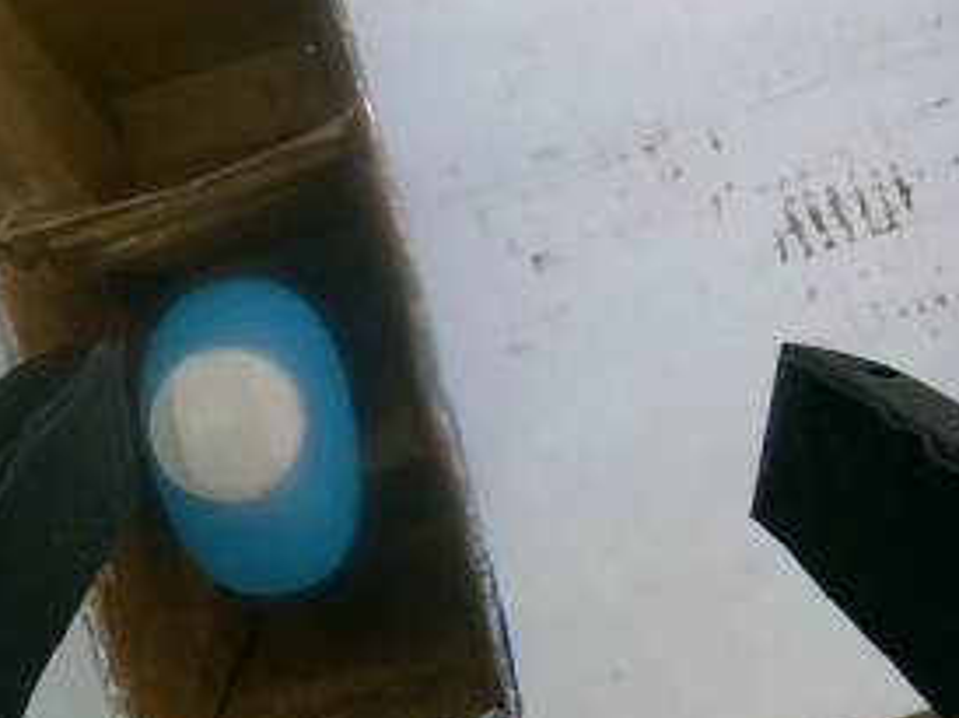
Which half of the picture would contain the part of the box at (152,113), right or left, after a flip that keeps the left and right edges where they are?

Left

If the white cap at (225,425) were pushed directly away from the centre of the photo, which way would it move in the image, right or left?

Left

